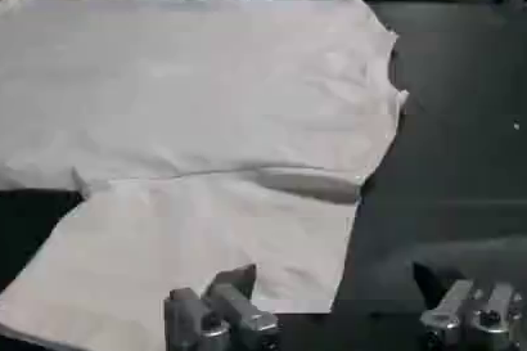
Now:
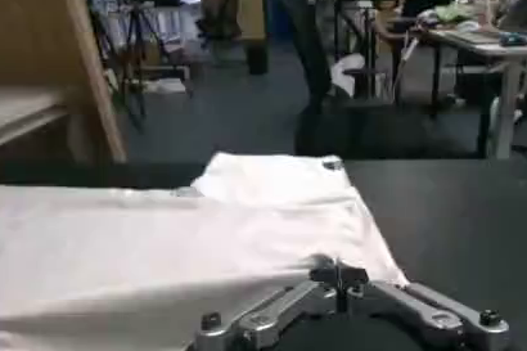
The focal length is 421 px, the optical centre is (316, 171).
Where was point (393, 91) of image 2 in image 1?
out of view
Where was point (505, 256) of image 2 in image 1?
[478, 68]
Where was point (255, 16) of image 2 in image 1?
out of view
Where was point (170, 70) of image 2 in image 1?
out of view
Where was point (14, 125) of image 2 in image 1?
out of view
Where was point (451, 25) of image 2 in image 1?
out of view
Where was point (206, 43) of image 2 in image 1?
out of view
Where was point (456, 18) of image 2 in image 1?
out of view
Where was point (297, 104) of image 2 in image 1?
out of view
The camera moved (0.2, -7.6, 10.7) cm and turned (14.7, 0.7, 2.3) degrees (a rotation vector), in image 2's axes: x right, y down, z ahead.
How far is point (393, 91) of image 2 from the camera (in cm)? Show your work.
Match in image 1: out of view, so can't triangulate
Estimated depth ~ 235.7 cm
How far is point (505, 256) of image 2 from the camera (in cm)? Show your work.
Match in image 1: (478, 68)
Lens distortion: small
Without the rotation = (478, 68) rotated by (-14.7, -0.7, -2.3) degrees = (465, 172)
Shift in y = 172 - 256 = -84 px
Pixels from centre = 172 - 171 = 1 px
Depth = (focal length * move down - pixels from centre * move ahead) / shift = (421 * (-7.6) - 1 * 10.7) / (-84) = (-3199.6 - 10.7) / (-84) = -3210.3 / (-84) = 38.2 cm
